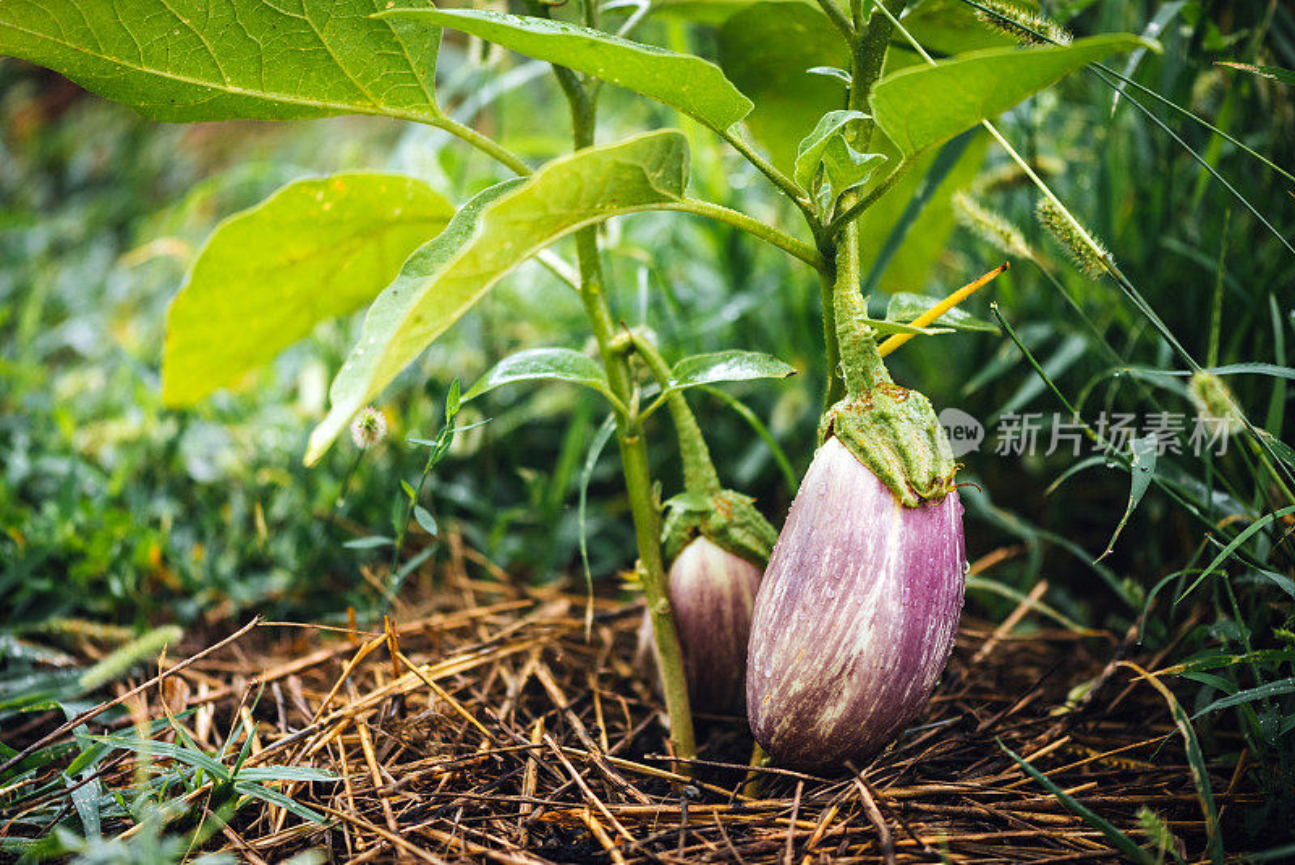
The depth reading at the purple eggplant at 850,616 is 44 centimeters.
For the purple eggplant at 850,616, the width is 8 centimeters.
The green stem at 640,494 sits 51 centimeters from the camera.
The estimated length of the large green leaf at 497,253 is 17 centimeters.
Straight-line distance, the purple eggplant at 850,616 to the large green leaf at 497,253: 19 centimeters.
